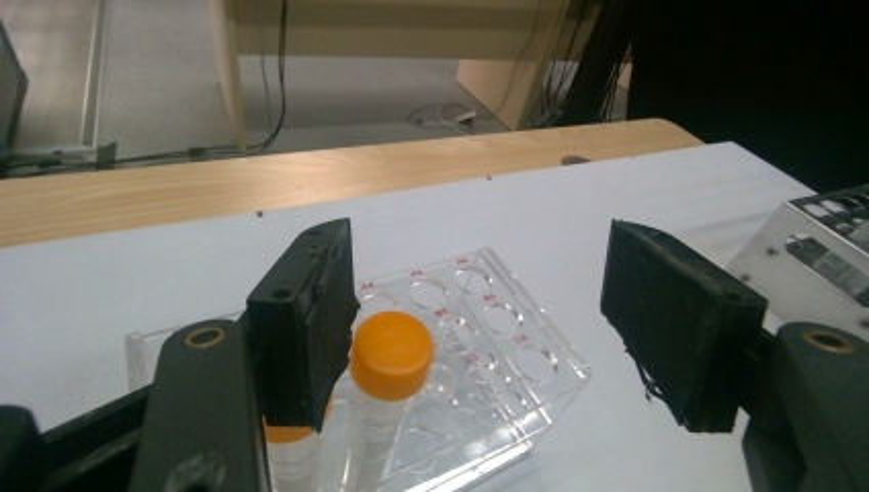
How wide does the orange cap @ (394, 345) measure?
Best guess: 0.020 metres.
